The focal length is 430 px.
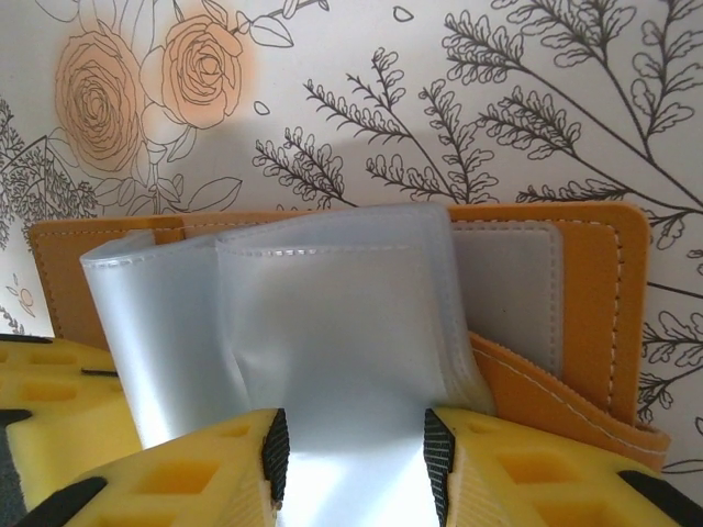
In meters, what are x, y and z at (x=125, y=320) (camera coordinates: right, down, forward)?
(-0.047, 0.012, 0.088)

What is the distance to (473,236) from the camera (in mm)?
82

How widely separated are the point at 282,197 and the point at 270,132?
0.050ft

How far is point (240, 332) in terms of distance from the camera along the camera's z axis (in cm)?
9.6

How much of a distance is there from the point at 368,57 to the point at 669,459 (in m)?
0.096

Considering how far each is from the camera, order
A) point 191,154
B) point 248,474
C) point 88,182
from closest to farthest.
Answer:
1. point 248,474
2. point 191,154
3. point 88,182

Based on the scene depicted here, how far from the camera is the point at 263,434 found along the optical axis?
7.6 cm

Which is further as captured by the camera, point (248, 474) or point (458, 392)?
point (458, 392)

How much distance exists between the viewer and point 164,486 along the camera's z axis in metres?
0.067

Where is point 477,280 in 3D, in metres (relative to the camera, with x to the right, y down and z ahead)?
(0.024, 0.003, 0.083)

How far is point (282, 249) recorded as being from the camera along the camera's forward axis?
8.8cm

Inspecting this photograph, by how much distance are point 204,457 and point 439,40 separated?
0.084 meters

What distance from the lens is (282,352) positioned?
93 millimetres

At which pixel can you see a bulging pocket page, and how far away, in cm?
(330, 318), 8.7 cm

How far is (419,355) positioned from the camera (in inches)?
3.34

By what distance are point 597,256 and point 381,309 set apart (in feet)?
0.128

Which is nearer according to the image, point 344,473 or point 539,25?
point 539,25

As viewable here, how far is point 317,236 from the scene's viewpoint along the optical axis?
0.291 ft
